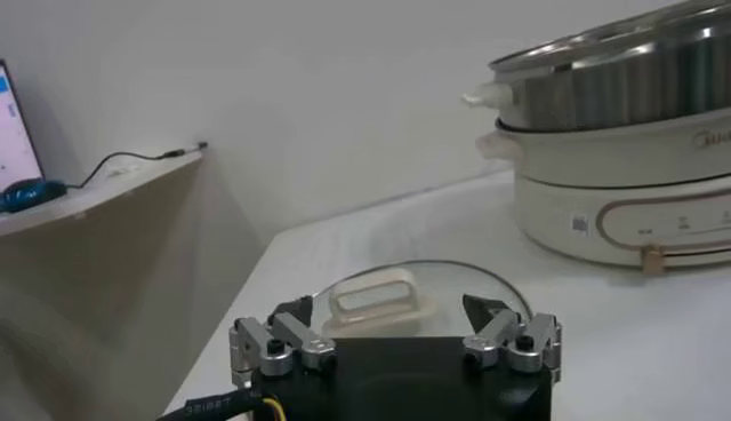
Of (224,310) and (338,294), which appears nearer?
(338,294)

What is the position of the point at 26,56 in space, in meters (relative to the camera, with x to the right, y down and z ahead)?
(-0.666, -0.305, 0.724)

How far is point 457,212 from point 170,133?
587 millimetres

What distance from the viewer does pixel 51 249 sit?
2.815 ft

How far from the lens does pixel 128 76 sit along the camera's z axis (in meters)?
0.72

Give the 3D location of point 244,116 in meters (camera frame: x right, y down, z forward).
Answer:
(-0.244, -0.192, 0.737)

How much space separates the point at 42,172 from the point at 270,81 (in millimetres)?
479

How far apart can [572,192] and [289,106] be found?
0.54m

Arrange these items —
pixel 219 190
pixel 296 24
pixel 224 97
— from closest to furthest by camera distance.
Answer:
1. pixel 296 24
2. pixel 224 97
3. pixel 219 190

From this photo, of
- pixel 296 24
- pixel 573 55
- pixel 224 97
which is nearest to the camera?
pixel 573 55

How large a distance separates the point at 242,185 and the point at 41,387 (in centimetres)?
82.7

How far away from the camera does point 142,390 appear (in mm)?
973

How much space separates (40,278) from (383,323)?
96.6cm

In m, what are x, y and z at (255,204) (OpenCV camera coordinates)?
(-0.241, -0.021, 0.795)

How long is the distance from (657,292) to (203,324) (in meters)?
0.89

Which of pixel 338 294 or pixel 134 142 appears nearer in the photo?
pixel 338 294

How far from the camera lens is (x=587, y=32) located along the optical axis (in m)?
0.51

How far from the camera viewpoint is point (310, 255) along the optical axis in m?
0.62

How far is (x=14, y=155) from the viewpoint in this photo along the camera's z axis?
28.26 inches

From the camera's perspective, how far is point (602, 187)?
349 mm

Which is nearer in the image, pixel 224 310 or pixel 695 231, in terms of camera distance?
pixel 695 231

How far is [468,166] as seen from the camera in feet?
2.46

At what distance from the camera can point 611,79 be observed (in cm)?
30.6
